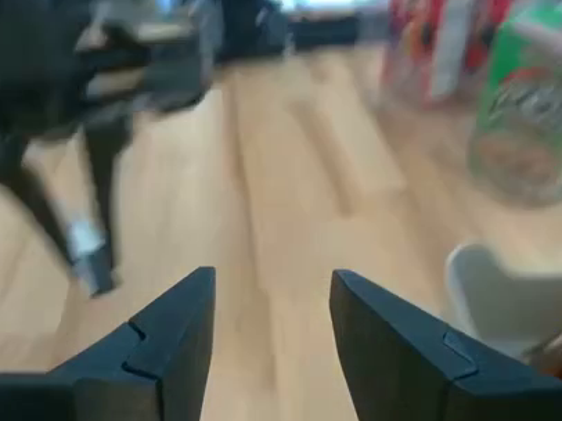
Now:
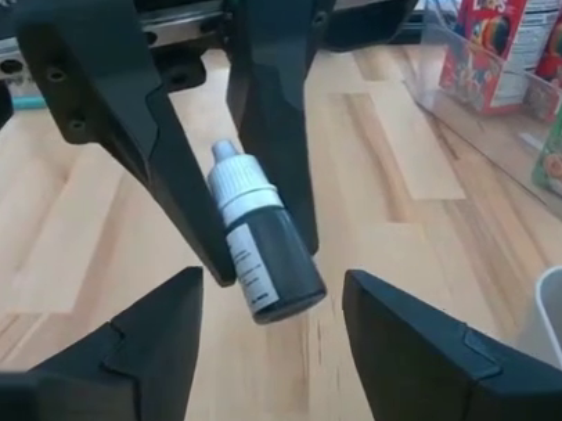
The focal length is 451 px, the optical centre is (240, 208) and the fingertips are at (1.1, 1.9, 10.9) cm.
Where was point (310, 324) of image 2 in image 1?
[274, 315]
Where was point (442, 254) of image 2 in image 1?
[388, 240]
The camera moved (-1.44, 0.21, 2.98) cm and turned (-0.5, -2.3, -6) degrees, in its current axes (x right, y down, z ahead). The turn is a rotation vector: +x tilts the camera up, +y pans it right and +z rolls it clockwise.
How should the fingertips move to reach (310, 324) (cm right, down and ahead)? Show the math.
In image 1: (274, 315)
Lens distortion: small
Without the rotation = (274, 315) rotated by (0.5, 2.3, 6) degrees = (281, 315)
Shift in x = 281 - 310 = -29 px
Pixels from centre = 281 - 240 = 41 px
Depth = (focal length * move right - pixels from centre * move ahead) / shift = (451 * (-1.44) - 41 * 2.98) / (-29) = (-649.44 - 122.18) / (-29) = -771.62 / (-29) = 26.6 cm
Right of the camera = (x - centre x) * depth / focal length = (310 - 240) * 26.6 / 451 = 4.1 cm
Down from the camera = (y - centre y) * depth / focal length = (324 - 208) * 26.6 / 451 = 6.8 cm
From the fingertips = (right, down, depth) - fingertips = (4.1, 6.8, 26.6) - (1.1, 1.9, 10.9) = (3.0, 4.9, 15.7) cm
Would the fingertips close on that exact spot? no
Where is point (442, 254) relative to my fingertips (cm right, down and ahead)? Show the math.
In image 1: (388, 240)
Lens distortion: small
Without the rotation = (388, 240) rotated by (0.5, 2.3, 6) degrees = (404, 253)
Shift in x = 404 - 442 = -38 px
Pixels from centre = 404 - 240 = 164 px
Depth = (focal length * move right - pixels from centre * move ahead) / shift = (451 * (-1.44) - 164 * 2.98) / (-38) = (-649.44 - 488.72) / (-38) = -1138.16 / (-38) = 30.0 cm
Right of the camera = (x - centre x) * depth / focal length = (442 - 240) * 30.0 / 451 = 13.4 cm
Down from the camera = (y - centre y) * depth / focal length = (254 - 208) * 30.0 / 451 = 3.1 cm
From the fingertips = (right, down, depth) - fingertips = (13.4, 3.1, 30.0) - (1.1, 1.9, 10.9) = (12.3, 1.2, 19.1) cm
Would the fingertips close on that exact spot? no
